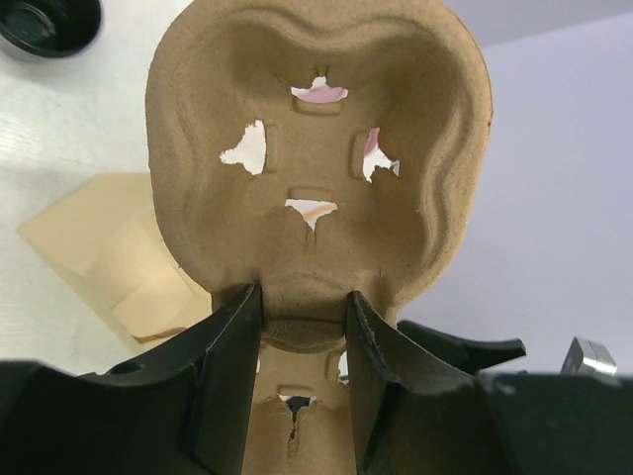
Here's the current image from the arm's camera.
Operator: Next, the distance between pixel [112, 107] and pixel [141, 225]. Give it in meters. Tell me briefly.
Robot: roughly 0.149 m
Operator: What is the depth value of pixel [566, 271]? Give it in meters. Tell me briefly.
Robot: Estimated at 0.644 m.
Operator: In terms of distance from the camera, does pixel [385, 454] exceed pixel [100, 93]?
Robot: No.
Operator: If I'm looking through this camera, how far away is pixel [112, 107]? Give it in meters. Tell me briefly.
Robot: About 0.469 m from the camera.
Operator: Which sits closer to the camera, pixel [141, 225] or pixel [353, 256], in this frame? Tell me briefly.
Robot: Should be pixel [353, 256].
Operator: Camera distance of pixel [16, 63]? Give it in meters. Tell me briefly.
Robot: Pixel [16, 63] sits about 0.401 m away.
